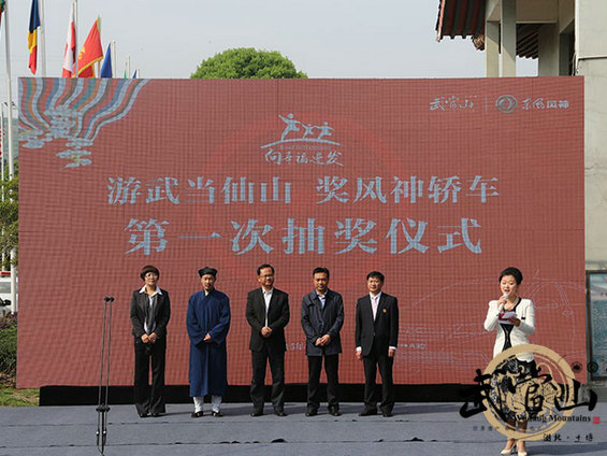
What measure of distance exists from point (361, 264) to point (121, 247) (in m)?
2.64

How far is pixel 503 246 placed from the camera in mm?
10754

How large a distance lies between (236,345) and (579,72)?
16.0 ft

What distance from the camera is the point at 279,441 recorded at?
339 inches

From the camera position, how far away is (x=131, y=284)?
35.4 ft

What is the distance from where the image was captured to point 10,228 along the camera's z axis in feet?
77.3

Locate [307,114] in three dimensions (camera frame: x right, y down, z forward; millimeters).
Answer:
(48, -1253, 10875)

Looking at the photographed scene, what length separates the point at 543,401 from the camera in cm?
809

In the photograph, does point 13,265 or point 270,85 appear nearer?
point 270,85

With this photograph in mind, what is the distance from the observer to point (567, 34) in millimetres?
18242

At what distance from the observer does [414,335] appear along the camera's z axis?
10.8 m

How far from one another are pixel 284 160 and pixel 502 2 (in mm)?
8118

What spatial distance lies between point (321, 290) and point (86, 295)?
264cm

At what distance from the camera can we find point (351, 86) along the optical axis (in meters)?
10.9

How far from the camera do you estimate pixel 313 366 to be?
1016 centimetres

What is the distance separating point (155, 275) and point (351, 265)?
7.05ft

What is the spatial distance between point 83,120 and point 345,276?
11.0 feet

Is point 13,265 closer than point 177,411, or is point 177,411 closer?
point 177,411

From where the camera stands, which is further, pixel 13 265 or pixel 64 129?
pixel 13 265

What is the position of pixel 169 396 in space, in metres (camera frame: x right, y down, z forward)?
(-1.48, 1.86, 10.87)

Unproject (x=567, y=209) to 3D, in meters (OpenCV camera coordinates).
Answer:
(2.88, -0.20, 10.72)
